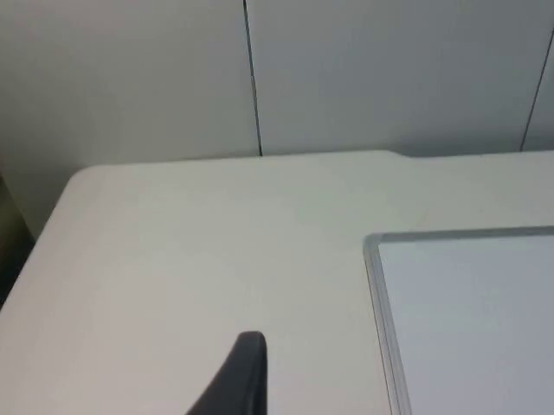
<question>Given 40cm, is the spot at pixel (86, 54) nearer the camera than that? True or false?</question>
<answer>false</answer>
